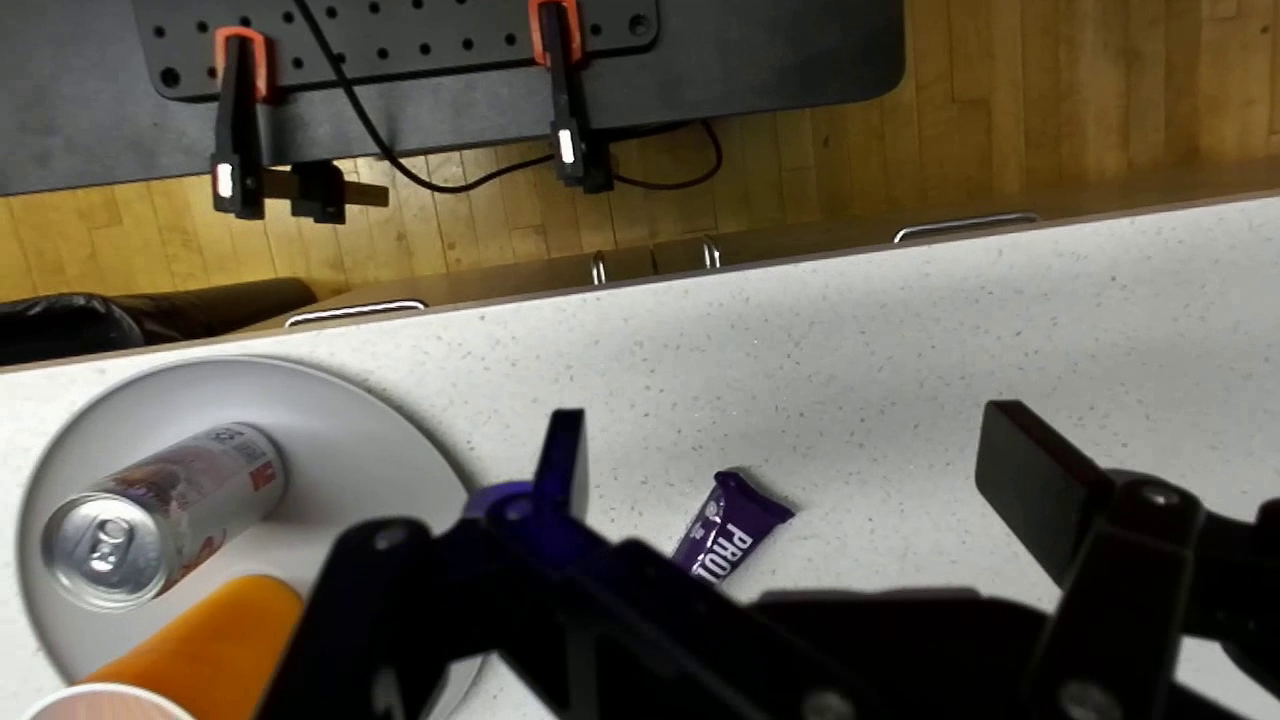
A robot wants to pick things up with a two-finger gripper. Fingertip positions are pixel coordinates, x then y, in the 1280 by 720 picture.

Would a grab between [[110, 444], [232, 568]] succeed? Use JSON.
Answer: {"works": true}

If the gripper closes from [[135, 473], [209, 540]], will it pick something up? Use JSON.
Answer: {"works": false, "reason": "too_narrow"}

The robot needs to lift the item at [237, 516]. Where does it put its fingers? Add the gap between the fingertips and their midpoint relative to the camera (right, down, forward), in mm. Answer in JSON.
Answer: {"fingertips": [[94, 458], [206, 587]], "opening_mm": 77, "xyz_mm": [-228, 80, 337]}

